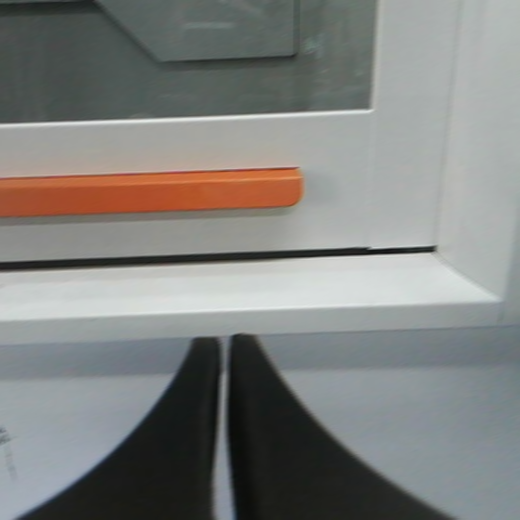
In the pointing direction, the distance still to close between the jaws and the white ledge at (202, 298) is 242 millimetres.
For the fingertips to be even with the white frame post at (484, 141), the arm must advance 273 millimetres.
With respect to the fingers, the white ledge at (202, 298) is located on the left.
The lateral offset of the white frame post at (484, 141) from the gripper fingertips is 186 millimetres to the right.
